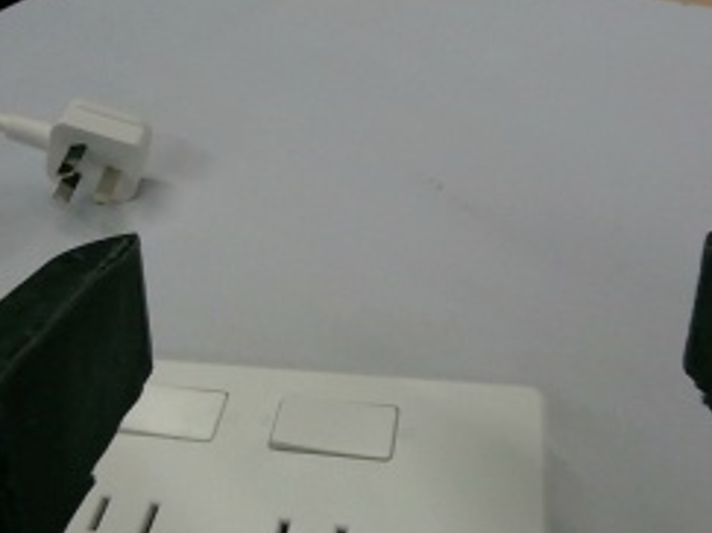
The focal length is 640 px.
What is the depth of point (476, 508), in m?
0.13
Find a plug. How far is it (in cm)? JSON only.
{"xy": [98, 139], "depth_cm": 24.5}
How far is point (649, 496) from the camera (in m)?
0.15
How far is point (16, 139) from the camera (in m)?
0.25
